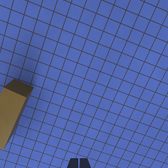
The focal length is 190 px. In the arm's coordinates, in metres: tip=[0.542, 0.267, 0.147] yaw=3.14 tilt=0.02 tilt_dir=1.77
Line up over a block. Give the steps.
Block: pixel (7, 113)
Spot straight below the gripper: (78, 121)
Gap right in the image ≈ -0.057 m
Gap up in the image ≈ 0.020 m
Image right, in the arm's axes = (cos(yaw), sin(yaw)) = (cos(3.14), sin(3.14)) = (-1.000, 0.002)
Image up, in the arm's axes = (-sin(yaw), cos(yaw)) = (-0.002, -1.000)
Move = gap right × image right + gap up × image up = -0.057 × (-1.000, 0.002) + 0.020 × (-0.002, -1.000) = (0.057, -0.020) m
Goal = tip + move = (0.542, 0.267) + (0.057, -0.020) = (0.599, 0.247) m
Length of the move = √(0.057² + (-0.020)²) = 0.060 m
Lined up before the move (within 0.02 m)? 0.060 ≥ 0.02, so no
